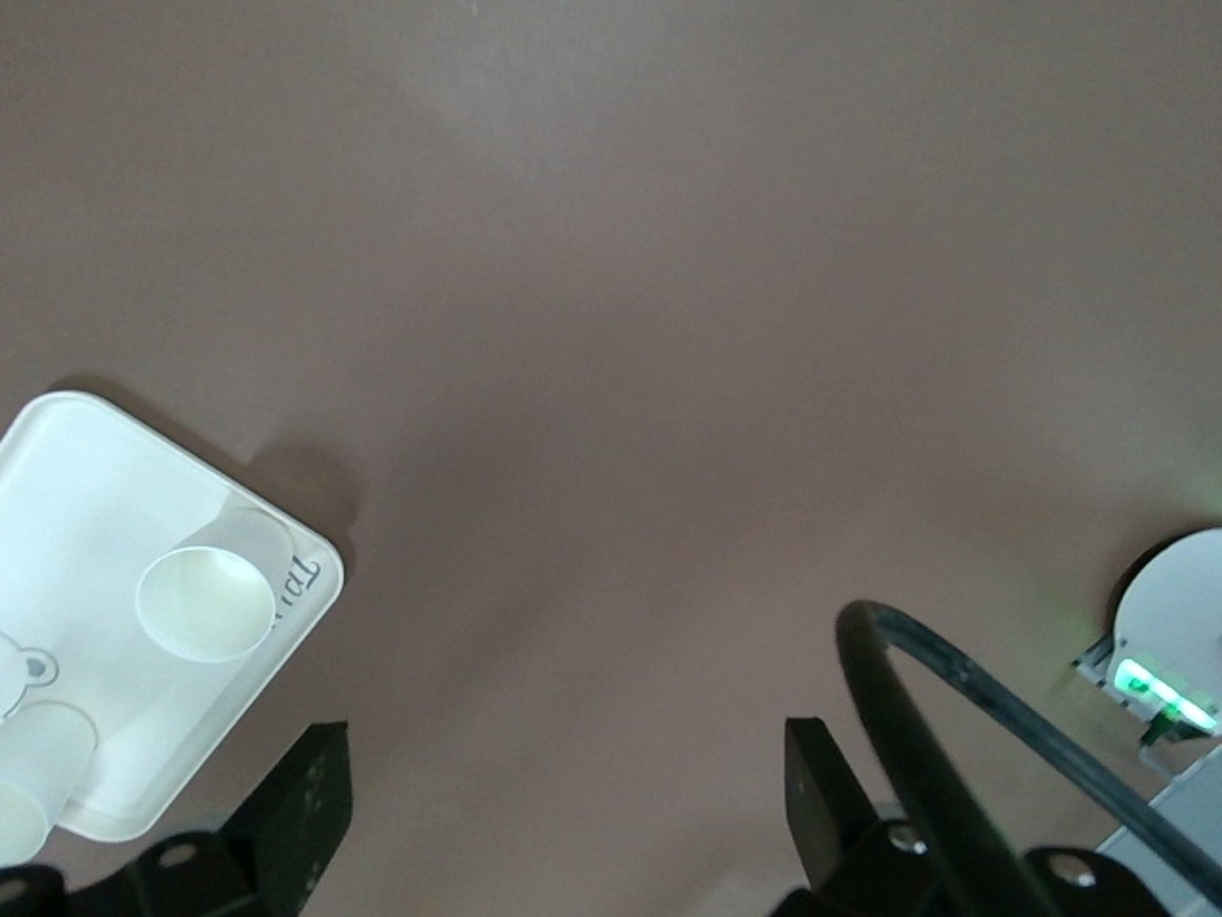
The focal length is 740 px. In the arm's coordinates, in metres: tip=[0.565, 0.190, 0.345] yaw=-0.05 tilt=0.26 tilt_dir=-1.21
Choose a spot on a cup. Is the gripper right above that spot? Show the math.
Cup: pixel (205, 597)
Where the gripper would land: (537, 371)
Error right in the image ≈ -0.223 m
Error up in the image ≈ -0.133 m
Image right, in the arm's axes = (cos(yaw), sin(yaw)) = (cos(-0.05), sin(-0.05)) = (0.999, -0.050)
Image up, in the arm's axes = (-sin(yaw), cos(yaw)) = (0.050, 0.999)
Move = error right × image right + error up × image up = -0.223 × (0.999, -0.050) + (-0.133) × (0.050, 0.999) = (-0.229, -0.122) m
New position = tip + move = (0.565, 0.190) + (-0.229, -0.122) = (0.336, 0.068) m
Length of the move = √((-0.229)² + (-0.122)²) = 0.259 m
Lined up (within 0.02 m)? 0.259 ≥ 0.02, so no
